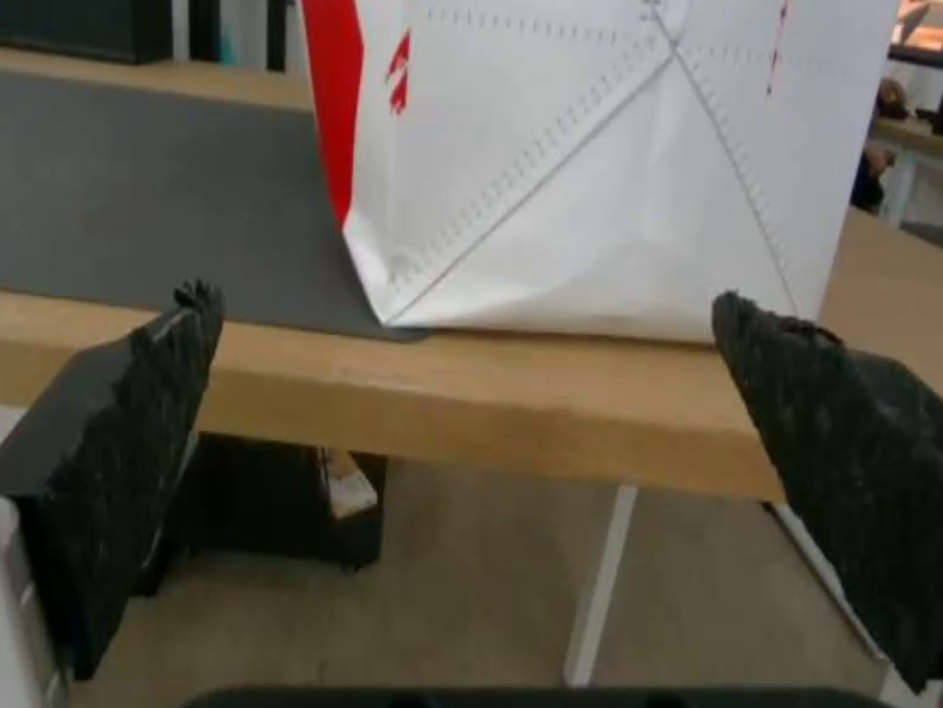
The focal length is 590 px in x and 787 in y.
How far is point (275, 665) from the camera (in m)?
1.043
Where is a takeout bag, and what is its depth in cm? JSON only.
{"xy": [594, 85], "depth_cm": 20.9}
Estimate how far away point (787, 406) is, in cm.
10.1
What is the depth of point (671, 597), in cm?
129.0
